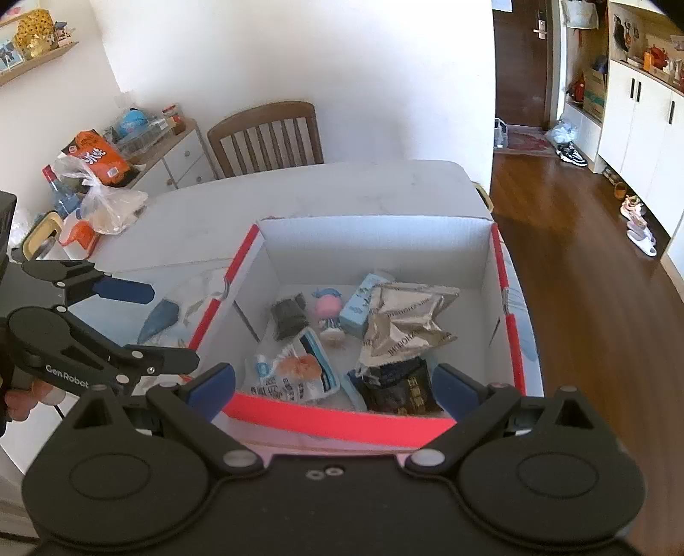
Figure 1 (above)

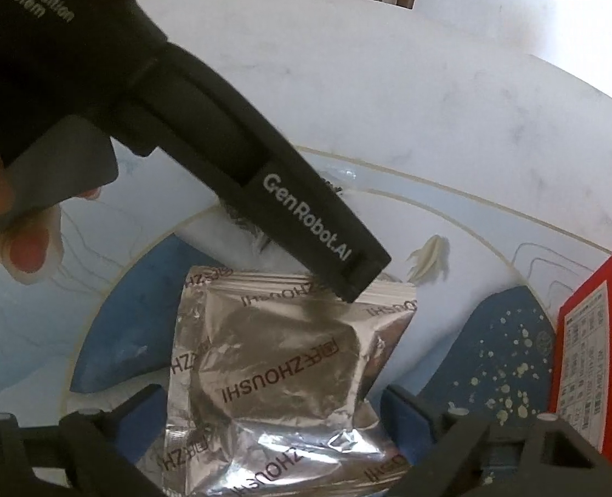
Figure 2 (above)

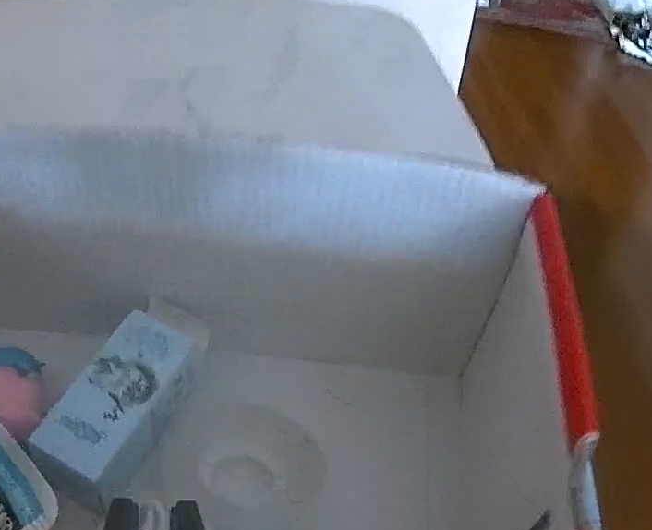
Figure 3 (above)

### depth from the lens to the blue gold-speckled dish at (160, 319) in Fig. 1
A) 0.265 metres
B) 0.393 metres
B) 0.393 metres

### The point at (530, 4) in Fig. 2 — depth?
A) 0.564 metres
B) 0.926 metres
B) 0.926 metres

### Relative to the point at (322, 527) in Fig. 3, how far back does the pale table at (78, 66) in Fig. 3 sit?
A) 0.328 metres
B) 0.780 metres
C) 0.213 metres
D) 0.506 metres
C) 0.213 metres

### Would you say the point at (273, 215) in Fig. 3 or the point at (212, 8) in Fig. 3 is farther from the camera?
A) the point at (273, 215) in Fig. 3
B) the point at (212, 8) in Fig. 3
B) the point at (212, 8) in Fig. 3

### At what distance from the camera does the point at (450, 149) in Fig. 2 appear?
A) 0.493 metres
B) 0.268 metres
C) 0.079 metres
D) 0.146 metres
B) 0.268 metres

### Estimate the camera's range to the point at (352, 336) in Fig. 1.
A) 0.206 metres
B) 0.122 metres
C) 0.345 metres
C) 0.345 metres

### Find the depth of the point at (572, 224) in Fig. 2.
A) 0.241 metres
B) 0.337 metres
A) 0.241 metres

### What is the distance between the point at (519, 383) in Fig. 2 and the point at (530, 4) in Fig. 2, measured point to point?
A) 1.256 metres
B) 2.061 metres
A) 1.256 metres

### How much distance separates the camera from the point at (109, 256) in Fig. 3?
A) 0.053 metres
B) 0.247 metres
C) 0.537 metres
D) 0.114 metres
B) 0.247 metres

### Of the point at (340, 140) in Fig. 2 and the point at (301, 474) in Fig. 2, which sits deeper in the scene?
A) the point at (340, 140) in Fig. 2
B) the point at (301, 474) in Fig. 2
A) the point at (340, 140) in Fig. 2

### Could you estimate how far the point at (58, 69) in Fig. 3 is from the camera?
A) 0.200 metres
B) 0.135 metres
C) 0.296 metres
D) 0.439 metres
D) 0.439 metres

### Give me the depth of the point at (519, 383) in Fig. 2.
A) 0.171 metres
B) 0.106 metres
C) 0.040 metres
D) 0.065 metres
A) 0.171 metres

